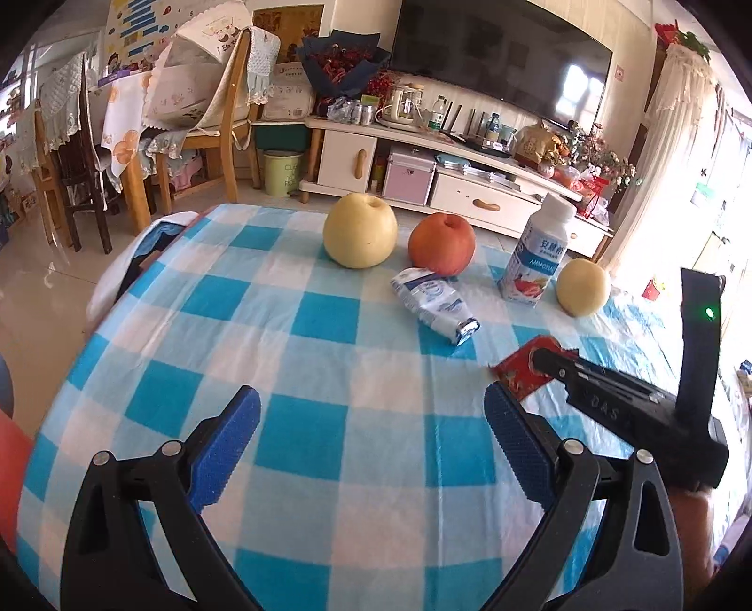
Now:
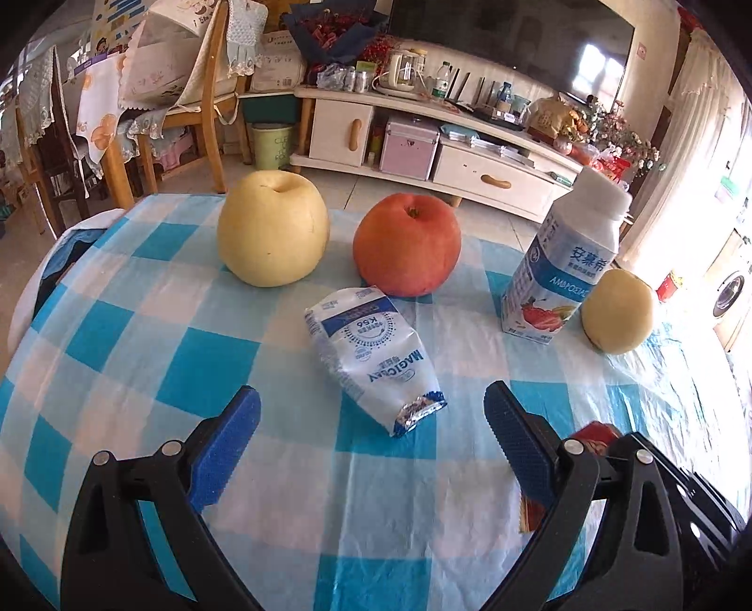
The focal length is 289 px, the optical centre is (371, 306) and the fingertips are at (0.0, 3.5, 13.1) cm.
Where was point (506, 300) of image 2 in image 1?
[504, 281]
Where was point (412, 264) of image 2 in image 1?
[446, 256]
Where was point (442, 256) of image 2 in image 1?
[465, 251]
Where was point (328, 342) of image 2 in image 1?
[410, 293]
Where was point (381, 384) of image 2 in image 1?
[443, 313]
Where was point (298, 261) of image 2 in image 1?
[382, 250]
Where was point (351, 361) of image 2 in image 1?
[425, 302]
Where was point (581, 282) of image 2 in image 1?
[549, 262]
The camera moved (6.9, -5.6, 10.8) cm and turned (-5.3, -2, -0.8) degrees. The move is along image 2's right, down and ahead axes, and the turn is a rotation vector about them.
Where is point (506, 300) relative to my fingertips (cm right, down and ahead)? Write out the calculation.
Match in image 1: (504, 281)
Lens distortion: too large to triangulate
Estimated depth ≈ 21.1 cm
Right of the camera ≈ 10.7 cm
Down from the camera ≈ -0.5 cm
Offset = (right, down, depth) - fingertips = (10.7, -0.5, 21.1) - (0.0, 3.5, 13.1) = (10.7, -4.0, 8.0) cm
Would closing now pinch that exact spot? no
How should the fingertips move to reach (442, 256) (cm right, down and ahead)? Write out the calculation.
Match in image 1: (465, 251)
Lens distortion: too large to triangulate
Estimated depth ≈ 18.4 cm
Right of the camera ≈ 4.7 cm
Down from the camera ≈ -3.3 cm
Offset = (right, down, depth) - fingertips = (4.7, -3.3, 18.4) - (0.0, 3.5, 13.1) = (4.7, -6.8, 5.3) cm
Would closing now pinch that exact spot? no
